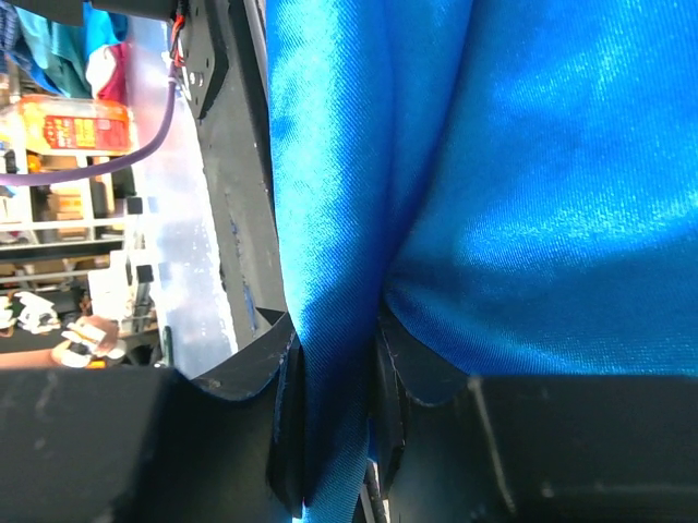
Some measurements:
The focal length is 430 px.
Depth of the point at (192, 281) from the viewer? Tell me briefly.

The depth of the point at (192, 281) is 420 millimetres.

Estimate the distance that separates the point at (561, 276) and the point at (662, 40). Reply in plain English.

Straight-line distance, the point at (561, 276) to the point at (662, 40): 48 millimetres.

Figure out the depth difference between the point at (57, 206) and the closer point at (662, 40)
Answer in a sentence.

Subtracting the depth of the point at (662, 40) from that of the point at (57, 206) gives 2997 millimetres.

